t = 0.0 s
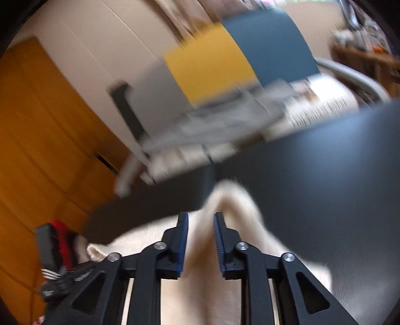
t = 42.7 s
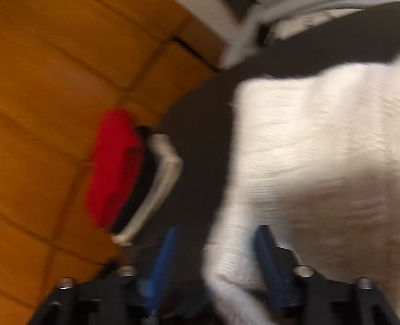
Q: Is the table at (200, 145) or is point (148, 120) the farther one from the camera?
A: For the table at (200, 145) versus point (148, 120), the deeper object is point (148, 120).
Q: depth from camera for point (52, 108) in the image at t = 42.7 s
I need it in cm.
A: From the look of it, point (52, 108) in the image at t = 42.7 s is 74.3 centimeters from the camera.
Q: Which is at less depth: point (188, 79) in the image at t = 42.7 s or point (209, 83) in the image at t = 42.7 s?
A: In the comparison between point (188, 79) in the image at t = 42.7 s and point (209, 83) in the image at t = 42.7 s, the closer to the camera is point (209, 83) in the image at t = 42.7 s.
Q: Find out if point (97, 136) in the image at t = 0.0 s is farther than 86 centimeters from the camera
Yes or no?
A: Yes
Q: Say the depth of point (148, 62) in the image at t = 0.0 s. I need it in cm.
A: Point (148, 62) in the image at t = 0.0 s sits 84.9 centimeters from the camera.
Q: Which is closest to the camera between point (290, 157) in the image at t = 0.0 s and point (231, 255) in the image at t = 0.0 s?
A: Looking at point (290, 157) in the image at t = 0.0 s and point (231, 255) in the image at t = 0.0 s, the camera sits closer to point (231, 255) in the image at t = 0.0 s.
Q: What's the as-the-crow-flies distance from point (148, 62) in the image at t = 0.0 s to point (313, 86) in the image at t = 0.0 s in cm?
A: The real-world distance between point (148, 62) in the image at t = 0.0 s and point (313, 86) in the image at t = 0.0 s is approximately 104.3 centimeters.
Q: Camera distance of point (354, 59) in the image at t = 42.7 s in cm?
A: Point (354, 59) in the image at t = 42.7 s sits 19.8 centimeters from the camera.
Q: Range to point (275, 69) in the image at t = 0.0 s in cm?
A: The distance between the lens and point (275, 69) in the image at t = 0.0 s is 54.3 centimeters.
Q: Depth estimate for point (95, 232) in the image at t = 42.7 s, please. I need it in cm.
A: The distance between the camera and point (95, 232) in the image at t = 42.7 s comes out to 81.9 centimeters.
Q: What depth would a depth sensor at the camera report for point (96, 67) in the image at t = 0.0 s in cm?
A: Measured from the camera, point (96, 67) in the image at t = 0.0 s is 84.0 centimeters away.
